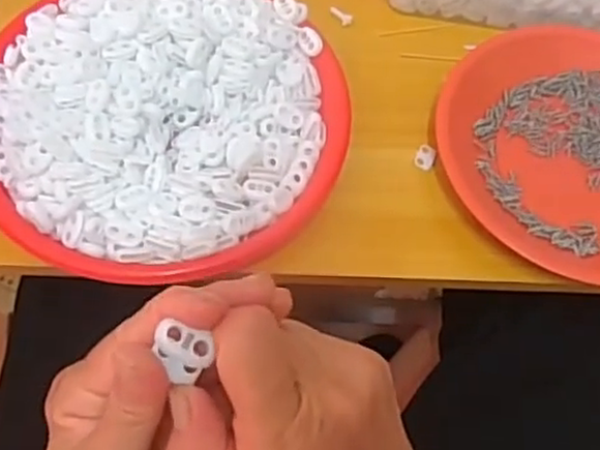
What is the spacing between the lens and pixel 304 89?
0.49 metres

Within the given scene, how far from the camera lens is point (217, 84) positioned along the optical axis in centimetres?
47.6

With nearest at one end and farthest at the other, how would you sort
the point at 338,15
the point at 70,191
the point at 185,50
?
1. the point at 70,191
2. the point at 185,50
3. the point at 338,15

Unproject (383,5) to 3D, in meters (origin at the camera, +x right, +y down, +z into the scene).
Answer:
(0.063, -0.166, 0.542)

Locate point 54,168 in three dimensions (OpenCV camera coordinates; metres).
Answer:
(-0.146, -0.034, 0.430)

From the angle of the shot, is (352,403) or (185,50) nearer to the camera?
(352,403)

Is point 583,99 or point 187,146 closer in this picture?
point 187,146

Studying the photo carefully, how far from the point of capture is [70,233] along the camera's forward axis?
421 mm

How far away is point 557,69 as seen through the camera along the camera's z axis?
519mm

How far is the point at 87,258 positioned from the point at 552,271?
27.6cm

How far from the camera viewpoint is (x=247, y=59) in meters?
0.48

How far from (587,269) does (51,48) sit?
1.191 ft

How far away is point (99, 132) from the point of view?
17.48 inches

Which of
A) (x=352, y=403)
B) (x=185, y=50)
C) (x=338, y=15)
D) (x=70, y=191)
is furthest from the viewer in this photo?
(x=338, y=15)

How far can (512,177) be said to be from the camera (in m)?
0.49

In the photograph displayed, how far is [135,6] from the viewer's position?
47.1cm

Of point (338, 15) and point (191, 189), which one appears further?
point (338, 15)

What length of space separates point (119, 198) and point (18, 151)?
0.07 metres

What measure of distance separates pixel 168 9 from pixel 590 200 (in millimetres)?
306

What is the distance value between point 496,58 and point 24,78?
1.026 ft

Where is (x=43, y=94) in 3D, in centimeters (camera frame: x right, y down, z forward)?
(-15.9, -8.1, 44.7)

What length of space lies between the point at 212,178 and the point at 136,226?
56 millimetres

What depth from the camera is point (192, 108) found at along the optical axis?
0.47m
